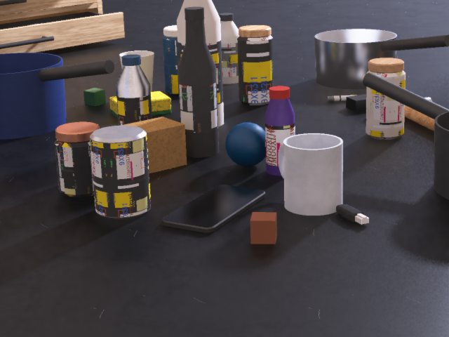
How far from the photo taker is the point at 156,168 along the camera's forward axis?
55.65 inches

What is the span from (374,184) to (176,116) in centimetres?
52.1

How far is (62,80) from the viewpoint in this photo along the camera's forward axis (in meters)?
1.688

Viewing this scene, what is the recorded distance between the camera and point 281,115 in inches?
53.27

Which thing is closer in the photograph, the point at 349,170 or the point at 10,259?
the point at 10,259

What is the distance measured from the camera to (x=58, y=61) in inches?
68.00

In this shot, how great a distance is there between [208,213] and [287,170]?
117mm

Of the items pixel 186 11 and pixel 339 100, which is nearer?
pixel 186 11

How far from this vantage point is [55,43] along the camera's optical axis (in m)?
2.364

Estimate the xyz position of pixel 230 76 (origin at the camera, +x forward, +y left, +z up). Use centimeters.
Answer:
(198.2, -1.3, 19.4)

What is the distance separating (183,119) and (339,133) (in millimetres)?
284

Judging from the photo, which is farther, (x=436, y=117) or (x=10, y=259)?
(x=436, y=117)

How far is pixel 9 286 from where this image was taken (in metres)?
1.039

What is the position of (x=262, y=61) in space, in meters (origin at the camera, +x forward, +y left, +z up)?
(1.767, -0.072, 0.202)

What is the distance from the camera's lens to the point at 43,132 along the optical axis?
1650mm

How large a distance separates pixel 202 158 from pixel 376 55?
0.568 metres

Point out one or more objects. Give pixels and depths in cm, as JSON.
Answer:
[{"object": "pot", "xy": [355, 57], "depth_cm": 187.6}, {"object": "mug", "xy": [312, 173], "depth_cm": 119.9}]

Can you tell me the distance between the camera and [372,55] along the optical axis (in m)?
1.876
